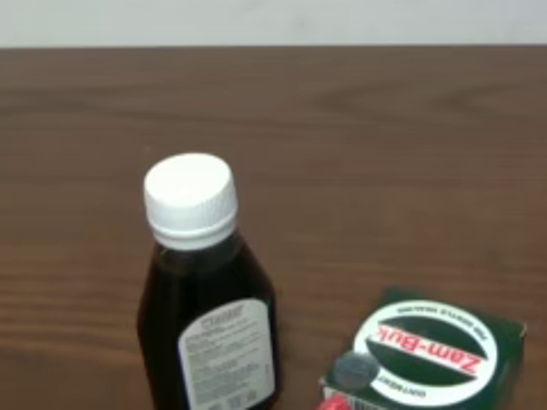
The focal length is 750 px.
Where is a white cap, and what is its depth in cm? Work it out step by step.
Location: (191, 195)
Endpoints: (191, 154), (191, 248)
Span in pixels = 248 − 154 = 94 px
Actual span ≈ 3.3 cm
Distance = focal length × actual span / span in pixels = 750 × 3.3 / 94 = 26.3 cm
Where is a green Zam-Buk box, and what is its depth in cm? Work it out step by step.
Location: (424, 372)
Endpoints: (351, 343), (504, 404)
Span in pixels = √((504 − 351)² + (404 − 343)²) = 165 px
Actual span ≈ 6.2 cm
Distance = focal length × actual span / span in pixels = 750 × 6.2 / 165 = 28.2 cm
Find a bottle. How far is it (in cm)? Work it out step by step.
Location: (209, 310)
Endpoints: (143, 298), (273, 290)
Span in pixels = √((273 − 143)² + (298 − 290)²) = 130 px
Actual span ≈ 4.8 cm
Distance = focal length × actual span / span in pixels = 750 × 4.8 / 130 = 27.7 cm
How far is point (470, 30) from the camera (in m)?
0.598
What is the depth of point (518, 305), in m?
0.348
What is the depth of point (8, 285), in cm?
37.4
